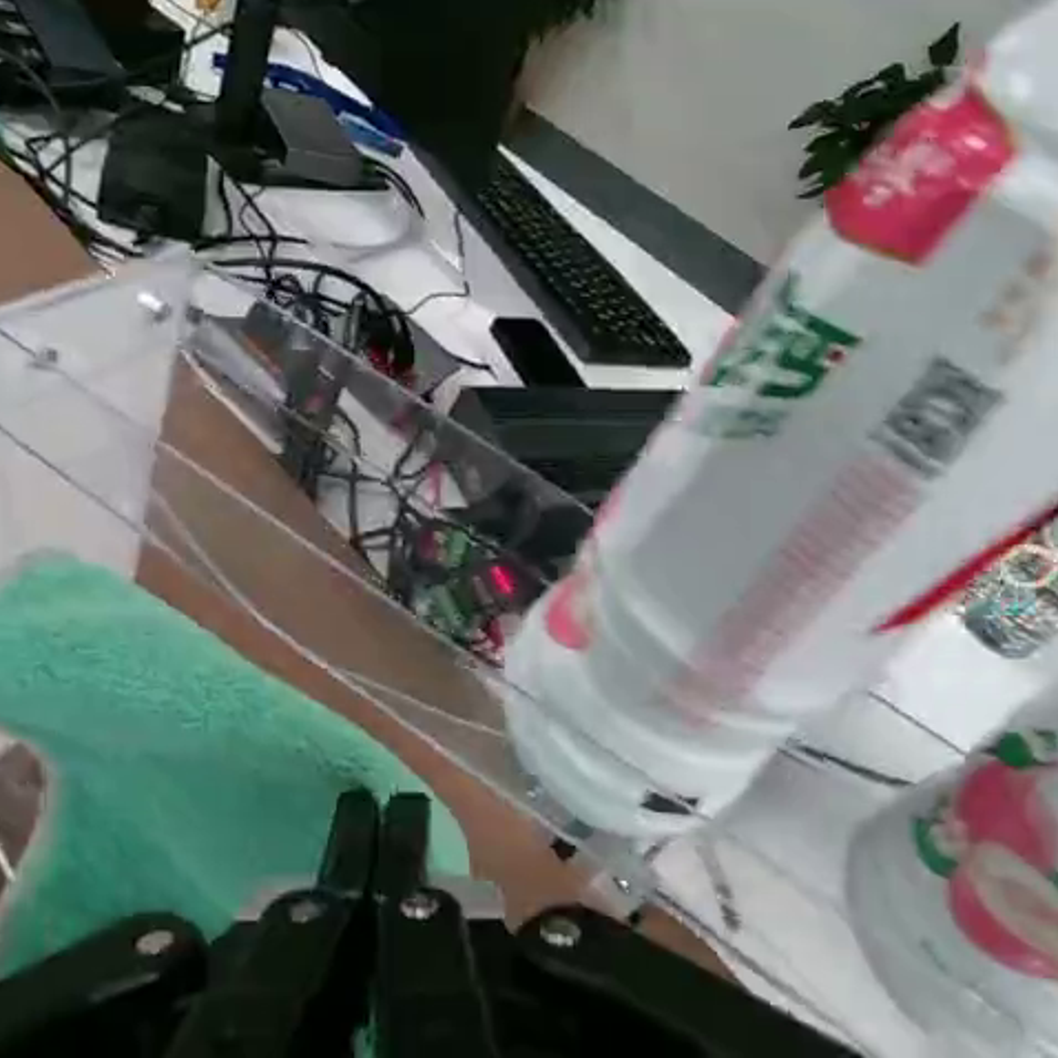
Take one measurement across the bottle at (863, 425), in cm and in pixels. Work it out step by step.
Actual span: about 5.8 cm
Edge pixels: (749, 310), (994, 556)
Span in the image = sqrt((994 - 749)^2 + (556 - 310)^2) = 347 px
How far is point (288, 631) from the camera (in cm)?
21.0
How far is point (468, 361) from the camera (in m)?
0.718
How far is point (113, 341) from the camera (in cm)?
25.2
